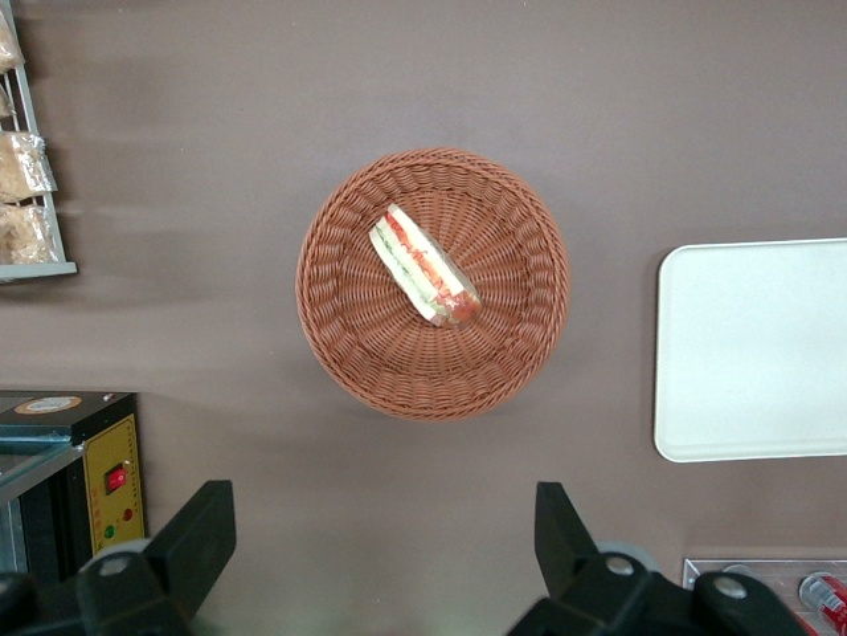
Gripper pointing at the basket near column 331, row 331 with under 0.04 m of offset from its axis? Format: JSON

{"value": false}

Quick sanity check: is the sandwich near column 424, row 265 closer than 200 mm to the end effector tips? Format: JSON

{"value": false}

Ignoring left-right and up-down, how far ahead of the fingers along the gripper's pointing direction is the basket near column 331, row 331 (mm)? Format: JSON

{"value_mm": 421}

